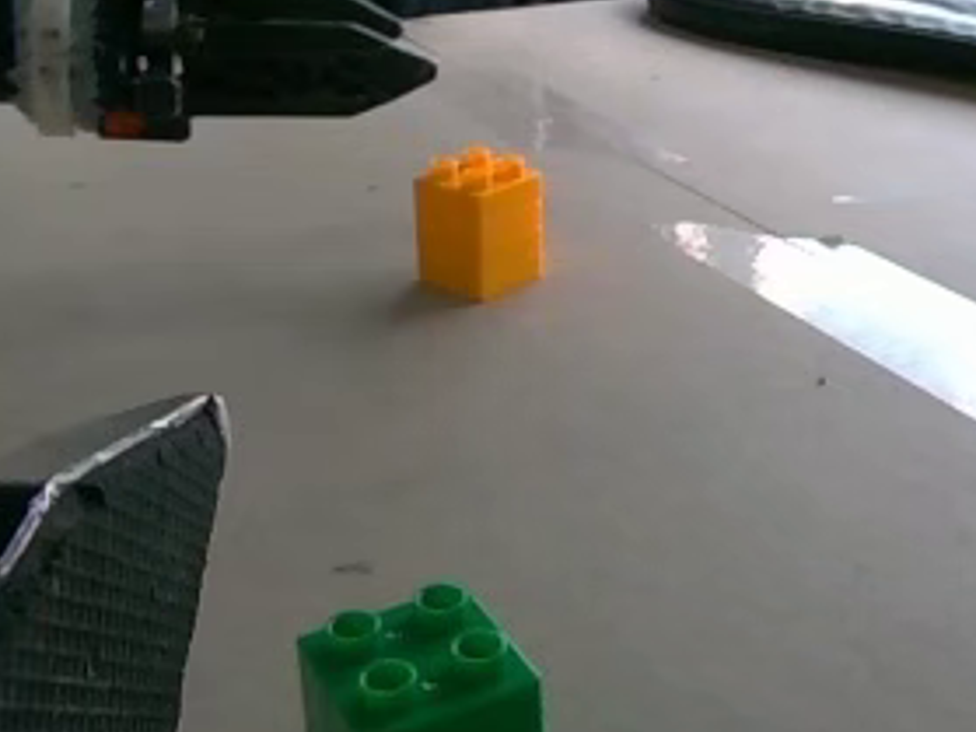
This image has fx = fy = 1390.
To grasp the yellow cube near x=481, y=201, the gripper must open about 1.5 inches.
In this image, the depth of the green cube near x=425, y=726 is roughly 8.3 inches.
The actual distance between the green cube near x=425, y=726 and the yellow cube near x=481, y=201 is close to 9.3 inches.
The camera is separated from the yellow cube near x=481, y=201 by 16.9 inches.
